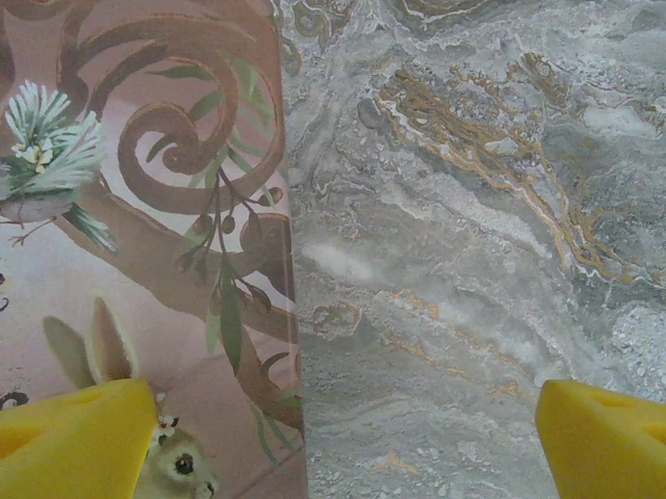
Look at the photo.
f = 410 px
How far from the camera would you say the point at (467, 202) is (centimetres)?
Maybe 19.4cm.
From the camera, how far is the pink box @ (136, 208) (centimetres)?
Close to 9.8cm.
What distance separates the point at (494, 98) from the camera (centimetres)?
It's roughly 19.9cm from the lens.
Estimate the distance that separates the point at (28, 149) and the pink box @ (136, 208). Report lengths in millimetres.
The distance is about 29mm.
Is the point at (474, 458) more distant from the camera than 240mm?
no
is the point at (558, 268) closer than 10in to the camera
yes
